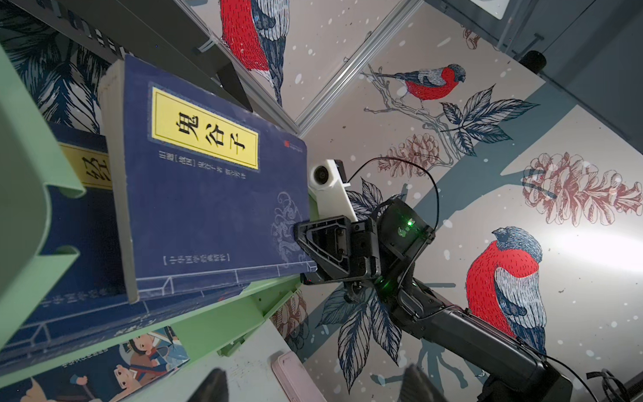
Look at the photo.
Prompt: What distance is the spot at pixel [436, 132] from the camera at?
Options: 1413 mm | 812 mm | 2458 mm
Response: 812 mm

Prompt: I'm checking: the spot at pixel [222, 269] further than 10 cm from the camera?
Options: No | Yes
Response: Yes

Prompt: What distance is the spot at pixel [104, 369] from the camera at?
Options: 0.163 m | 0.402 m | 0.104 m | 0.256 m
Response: 0.256 m

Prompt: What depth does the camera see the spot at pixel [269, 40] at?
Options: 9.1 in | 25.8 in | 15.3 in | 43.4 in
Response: 25.8 in

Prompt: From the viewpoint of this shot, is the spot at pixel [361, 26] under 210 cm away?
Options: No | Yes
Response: Yes

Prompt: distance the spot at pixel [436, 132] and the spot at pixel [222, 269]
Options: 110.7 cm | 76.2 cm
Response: 76.2 cm

